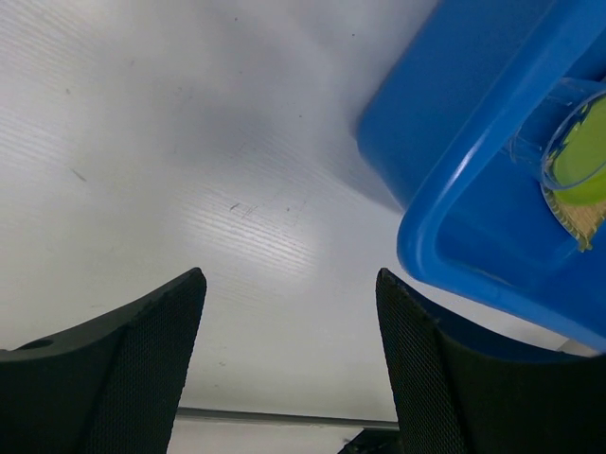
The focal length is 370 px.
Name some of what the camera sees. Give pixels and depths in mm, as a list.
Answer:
- green plate (584,155): 349 mm

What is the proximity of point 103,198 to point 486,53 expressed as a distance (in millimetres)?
269

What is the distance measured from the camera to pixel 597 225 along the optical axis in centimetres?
49.7

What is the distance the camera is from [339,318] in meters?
0.456

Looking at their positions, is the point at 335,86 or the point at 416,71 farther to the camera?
the point at 335,86

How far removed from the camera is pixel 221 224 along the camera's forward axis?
32.2cm

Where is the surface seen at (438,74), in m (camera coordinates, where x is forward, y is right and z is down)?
(0.231, 0.085, -0.098)

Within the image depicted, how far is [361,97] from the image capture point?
299 millimetres

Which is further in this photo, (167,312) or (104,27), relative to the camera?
(104,27)

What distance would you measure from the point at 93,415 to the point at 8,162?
9.45 inches

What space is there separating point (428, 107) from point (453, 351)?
18.9 centimetres

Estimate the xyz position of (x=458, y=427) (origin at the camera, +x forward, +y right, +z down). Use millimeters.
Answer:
(70, 30, 38)

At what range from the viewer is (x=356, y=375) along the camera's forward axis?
1.809 feet

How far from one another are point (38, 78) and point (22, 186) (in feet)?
0.251

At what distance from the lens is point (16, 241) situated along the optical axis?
0.271 metres

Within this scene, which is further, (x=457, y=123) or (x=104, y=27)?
(x=104, y=27)

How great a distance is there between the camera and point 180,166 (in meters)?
0.281

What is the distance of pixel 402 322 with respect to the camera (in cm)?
10.8
